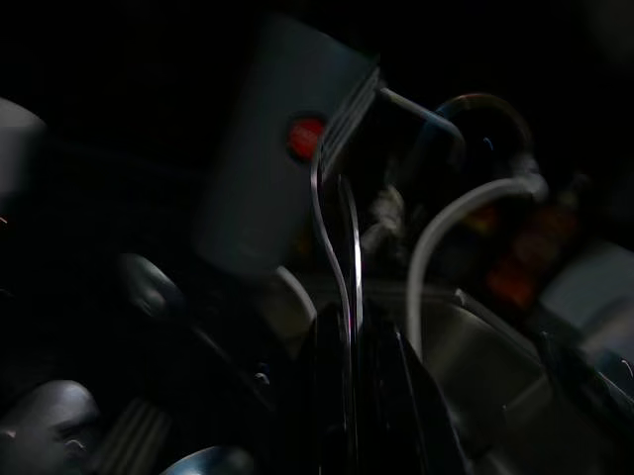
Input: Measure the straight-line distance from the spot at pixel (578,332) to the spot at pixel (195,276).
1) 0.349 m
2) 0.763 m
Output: 2
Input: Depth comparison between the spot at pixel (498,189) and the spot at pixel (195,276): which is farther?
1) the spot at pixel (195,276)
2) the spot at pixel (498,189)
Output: 2
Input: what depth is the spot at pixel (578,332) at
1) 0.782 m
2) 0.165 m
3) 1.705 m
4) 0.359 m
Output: 1
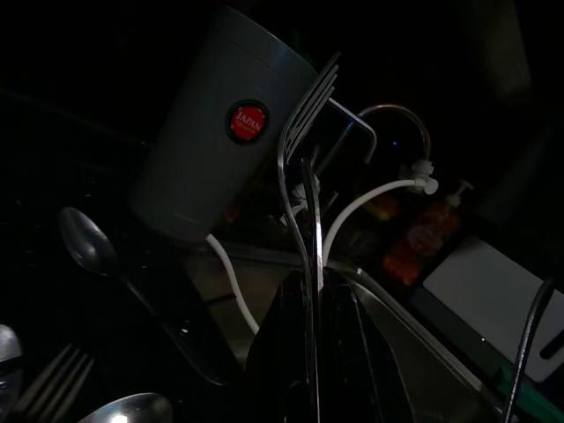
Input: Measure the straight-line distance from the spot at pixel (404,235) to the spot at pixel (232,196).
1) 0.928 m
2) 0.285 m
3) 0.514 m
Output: 3
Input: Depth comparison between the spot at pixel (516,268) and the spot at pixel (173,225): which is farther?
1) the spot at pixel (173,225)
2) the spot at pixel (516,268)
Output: 2
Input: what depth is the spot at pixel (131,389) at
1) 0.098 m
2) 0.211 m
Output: 2
